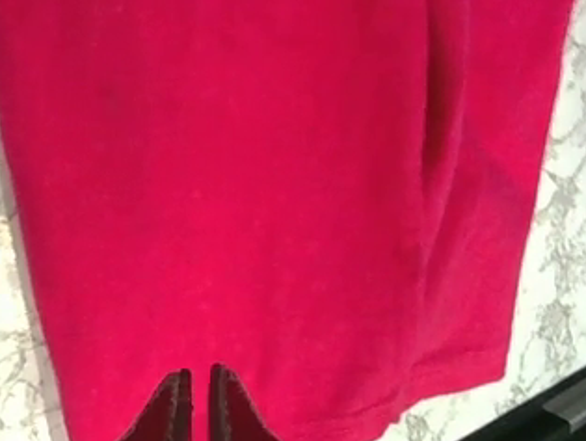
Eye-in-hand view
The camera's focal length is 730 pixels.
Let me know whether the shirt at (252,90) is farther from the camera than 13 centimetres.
Yep
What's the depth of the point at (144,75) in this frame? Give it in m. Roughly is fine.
0.18 metres
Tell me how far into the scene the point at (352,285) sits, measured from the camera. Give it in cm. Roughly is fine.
25 centimetres
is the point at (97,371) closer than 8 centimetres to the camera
Nope
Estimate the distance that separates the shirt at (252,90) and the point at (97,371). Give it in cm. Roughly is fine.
9 centimetres
